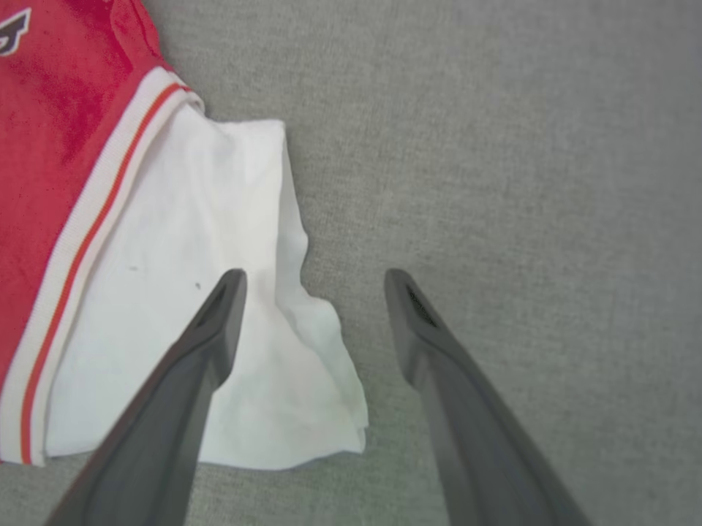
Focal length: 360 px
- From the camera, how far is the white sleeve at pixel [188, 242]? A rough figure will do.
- 5 in
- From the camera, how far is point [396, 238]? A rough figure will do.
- 6 in
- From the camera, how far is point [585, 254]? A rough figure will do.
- 6 in
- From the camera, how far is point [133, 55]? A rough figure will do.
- 6 in
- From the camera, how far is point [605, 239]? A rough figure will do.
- 6 in
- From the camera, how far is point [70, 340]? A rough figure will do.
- 5 in
